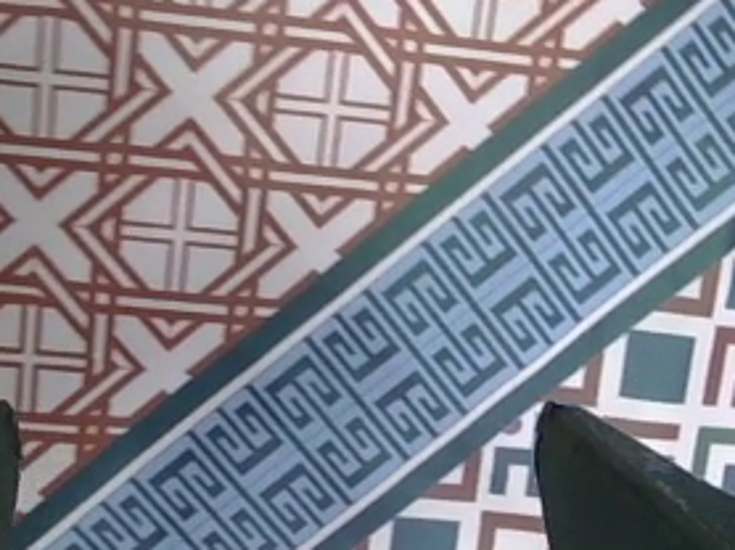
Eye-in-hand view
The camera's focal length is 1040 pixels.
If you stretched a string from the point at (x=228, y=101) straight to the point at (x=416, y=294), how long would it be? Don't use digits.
five centimetres
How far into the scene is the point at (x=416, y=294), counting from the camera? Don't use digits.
twenty-one centimetres
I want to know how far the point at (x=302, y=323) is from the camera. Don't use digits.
twenty centimetres
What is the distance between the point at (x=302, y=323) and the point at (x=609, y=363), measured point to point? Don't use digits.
six centimetres
